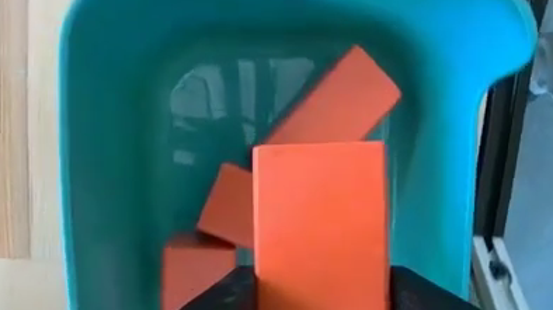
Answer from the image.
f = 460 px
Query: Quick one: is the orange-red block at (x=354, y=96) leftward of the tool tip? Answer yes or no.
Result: no
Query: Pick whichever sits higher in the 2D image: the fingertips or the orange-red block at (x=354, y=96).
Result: the orange-red block at (x=354, y=96)
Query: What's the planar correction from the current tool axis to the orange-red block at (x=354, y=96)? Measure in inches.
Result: right 0.7 inches and up 1.4 inches
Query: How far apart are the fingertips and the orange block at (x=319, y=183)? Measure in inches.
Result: 1.1 inches
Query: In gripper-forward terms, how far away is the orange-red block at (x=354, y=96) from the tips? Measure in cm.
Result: 9.4 centimetres
